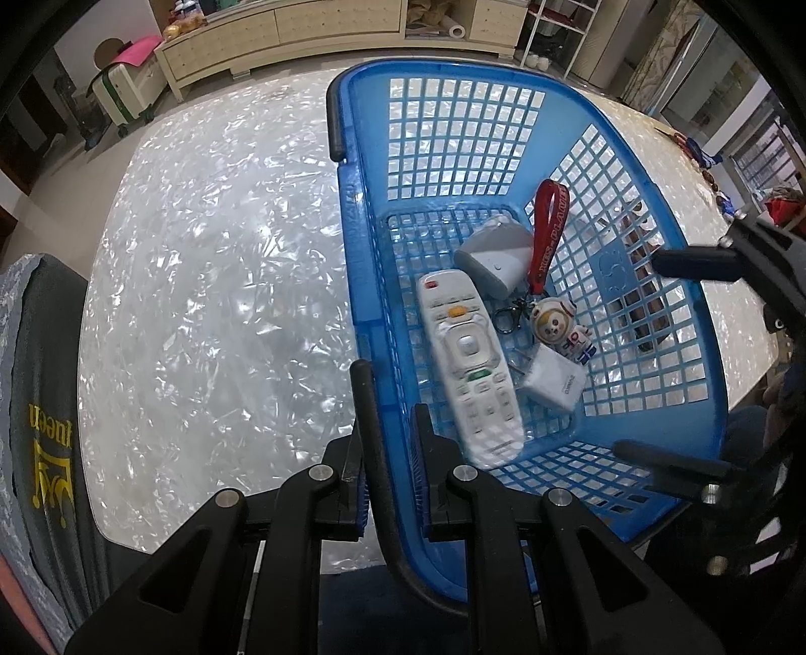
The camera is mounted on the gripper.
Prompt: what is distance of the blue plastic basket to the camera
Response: roughly 21.2 cm

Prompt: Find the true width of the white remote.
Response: roughly 4.4 cm

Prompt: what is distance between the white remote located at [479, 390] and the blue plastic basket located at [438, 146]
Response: roughly 18.7 cm

